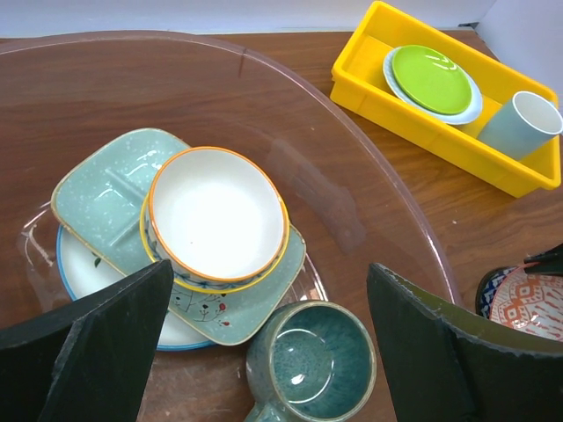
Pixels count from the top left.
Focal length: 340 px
Question: Suppose you stand behind the camera facing the same way. Which shoulder, right or left, is the blue-rimmed plate at pixel (x=84, y=274) closer to?
A) right
B) left
Answer: B)

Question: Of two statements, 'the blue-rimmed plate at pixel (x=84, y=274) is left of the centre' and 'the blue-rimmed plate at pixel (x=84, y=274) is right of the centre', which is false, the first or the second?
A) the first
B) the second
Answer: B)

